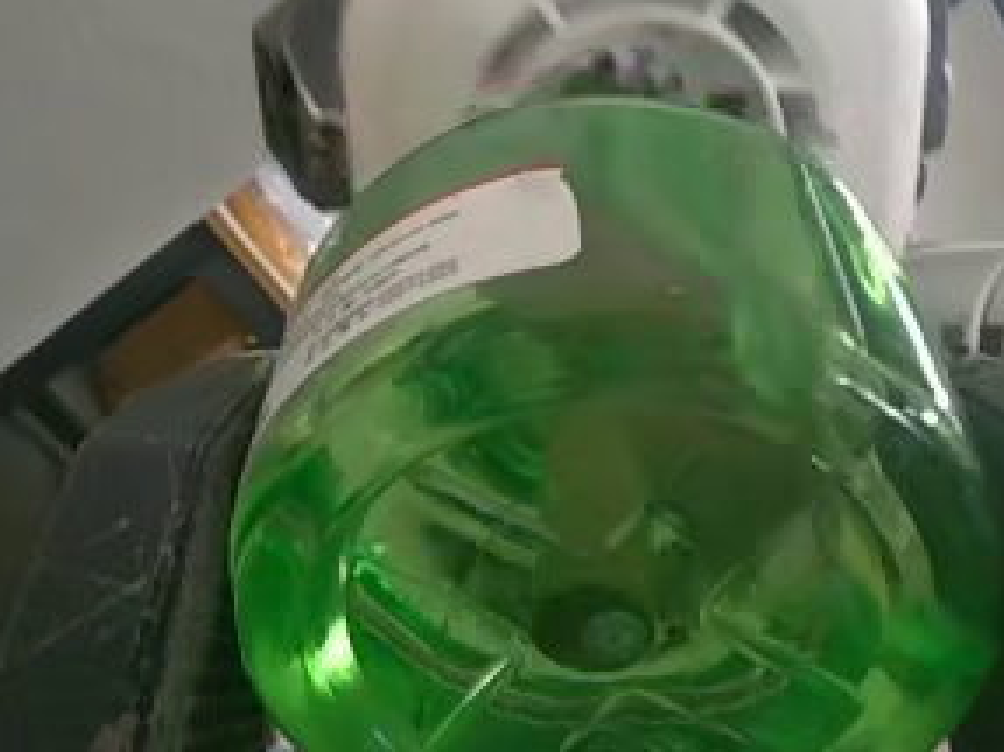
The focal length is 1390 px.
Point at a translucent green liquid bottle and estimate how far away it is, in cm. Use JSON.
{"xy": [620, 554], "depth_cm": 7.7}
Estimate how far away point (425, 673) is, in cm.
8.1
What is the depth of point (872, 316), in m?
0.079
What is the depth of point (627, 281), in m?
0.074
